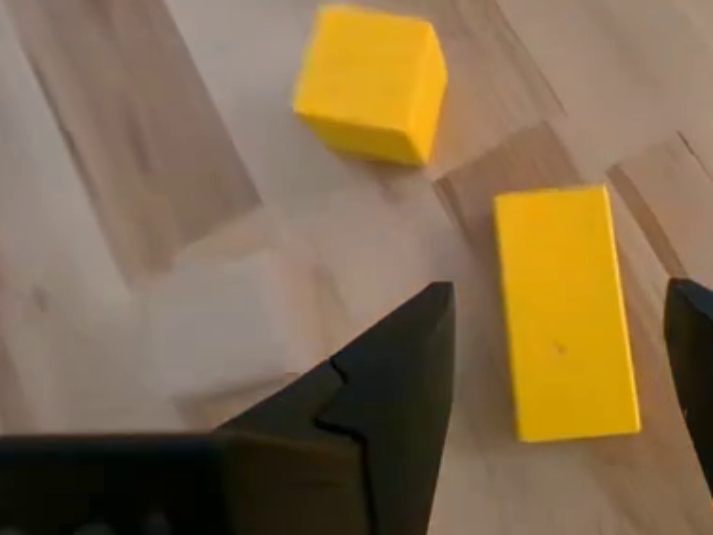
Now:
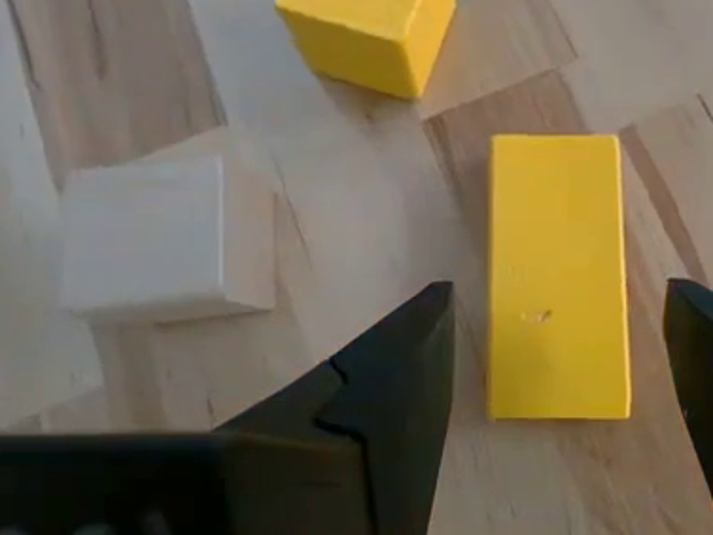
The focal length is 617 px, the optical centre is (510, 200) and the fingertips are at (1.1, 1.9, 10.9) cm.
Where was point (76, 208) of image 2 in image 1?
[147, 300]
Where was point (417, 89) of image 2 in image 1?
[423, 158]
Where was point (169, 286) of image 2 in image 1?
[239, 367]
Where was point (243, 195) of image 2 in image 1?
[288, 276]
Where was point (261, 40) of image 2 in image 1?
[280, 125]
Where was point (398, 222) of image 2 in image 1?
[422, 276]
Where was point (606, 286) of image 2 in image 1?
[608, 318]
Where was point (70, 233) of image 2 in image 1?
[147, 322]
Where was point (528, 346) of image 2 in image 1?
[547, 377]
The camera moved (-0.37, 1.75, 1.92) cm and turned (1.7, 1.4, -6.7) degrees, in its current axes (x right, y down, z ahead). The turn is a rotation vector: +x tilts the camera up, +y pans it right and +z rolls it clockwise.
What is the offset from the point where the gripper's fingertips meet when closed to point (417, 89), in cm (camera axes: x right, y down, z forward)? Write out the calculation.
Match in image 1: (423, 158)
Lens distortion: small
Corrected for the turn = (423, 158) rotated by (-1.7, -1.4, 6.7) degrees = (412, 165)
Shift in y = 165 - 89 = 76 px
Pixels from centre = 165 - 200 = -35 px
Depth = (focal length * move down - pixels from centre * move ahead) / shift = (617 * 1.75 - (-35) * 1.92) / 76 = (1079.75 - (-67.2)) / 76 = 1146.95 / 76 = 15.1 cm
Right of the camera = (x - centre x) * depth / focal length = (417 - 510) * 15.1 / 617 = -2.3 cm
Down from the camera = (y - centre y) * depth / focal length = (89 - 200) * 15.1 / 617 = -2.7 cm
From the fingertips = (right, down, depth) - fingertips = (-2.3, -2.7, 15.1) - (1.1, 1.9, 10.9) = (-3.4, -4.6, 4.2) cm
If I closed now, would that point be between the fingertips? no
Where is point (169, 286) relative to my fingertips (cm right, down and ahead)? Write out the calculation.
Match in image 1: (239, 367)
Lens distortion: small
Corrected for the turn = (239, 367) rotated by (-1.7, -1.4, 6.7) degrees = (199, 354)
Shift in y = 354 - 286 = 68 px
Pixels from centre = 354 - 200 = 154 px
Depth = (focal length * move down - pixels from centre * move ahead) / shift = (617 * 1.75 - 154 * 1.92) / 68 = (1079.75 - 295.68) / 68 = 784.07 / 68 = 11.5 cm
Right of the camera = (x - centre x) * depth / focal length = (169 - 510) * 11.5 / 617 = -6.4 cm
Down from the camera = (y - centre y) * depth / focal length = (286 - 200) * 11.5 / 617 = 1.6 cm
From the fingertips = (right, down, depth) - fingertips = (-6.4, 1.6, 11.5) - (1.1, 1.9, 10.9) = (-7.5, -0.3, 0.6) cm
If I closed now, would that point be between the fingertips? no
